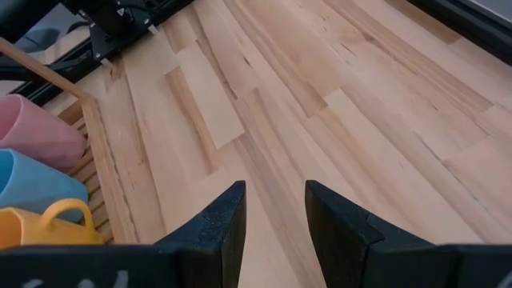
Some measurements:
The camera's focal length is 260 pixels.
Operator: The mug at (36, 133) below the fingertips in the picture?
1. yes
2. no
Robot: 2
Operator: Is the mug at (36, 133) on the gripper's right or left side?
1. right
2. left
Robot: 2
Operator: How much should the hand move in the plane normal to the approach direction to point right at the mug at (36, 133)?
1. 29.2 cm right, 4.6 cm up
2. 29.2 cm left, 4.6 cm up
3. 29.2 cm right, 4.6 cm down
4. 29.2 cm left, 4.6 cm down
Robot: 4
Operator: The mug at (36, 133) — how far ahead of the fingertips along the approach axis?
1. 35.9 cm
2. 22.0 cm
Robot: 2
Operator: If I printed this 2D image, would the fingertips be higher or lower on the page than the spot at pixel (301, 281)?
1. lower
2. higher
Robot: 2
